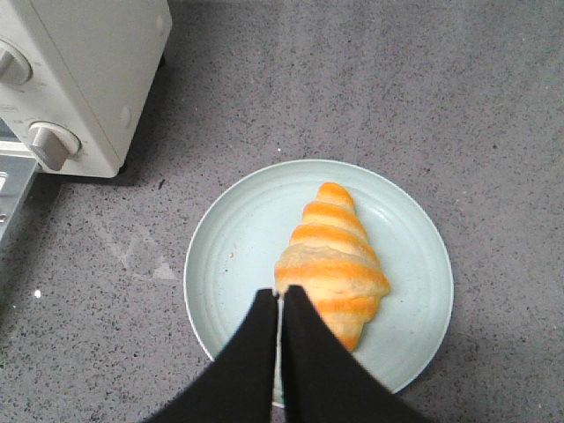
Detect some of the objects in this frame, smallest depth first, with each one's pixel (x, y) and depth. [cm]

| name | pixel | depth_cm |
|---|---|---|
| white toaster oven | [77, 76] | 28.8 |
| croissant | [330, 255] | 30.1 |
| light green plate | [233, 252] | 35.2 |

